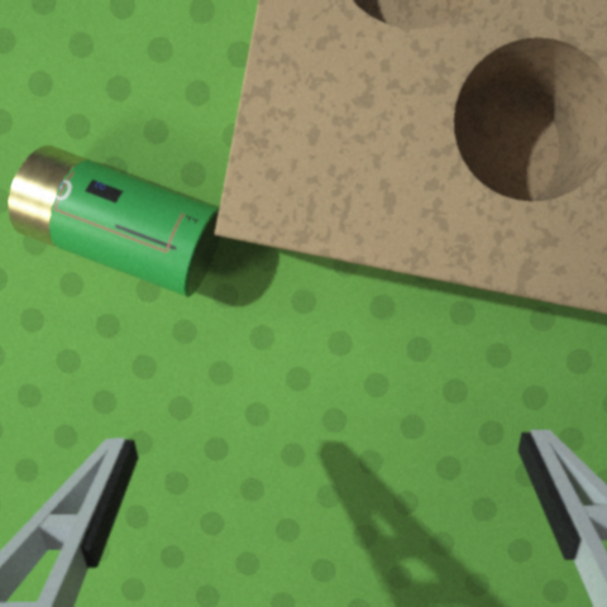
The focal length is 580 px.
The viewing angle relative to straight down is 5 degrees.
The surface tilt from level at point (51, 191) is 8 degrees.
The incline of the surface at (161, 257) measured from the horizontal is 19 degrees.
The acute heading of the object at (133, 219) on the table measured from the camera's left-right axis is 20 degrees.
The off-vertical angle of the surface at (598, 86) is 0 degrees.
